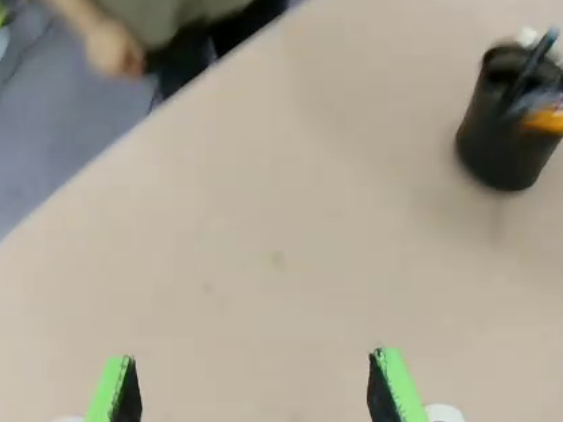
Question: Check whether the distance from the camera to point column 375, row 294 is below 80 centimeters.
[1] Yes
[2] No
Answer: 1

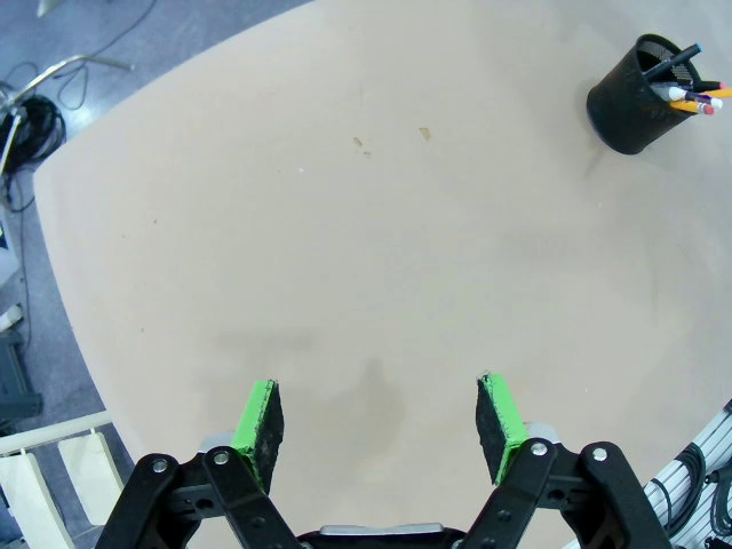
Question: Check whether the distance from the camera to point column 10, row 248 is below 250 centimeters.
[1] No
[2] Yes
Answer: 2

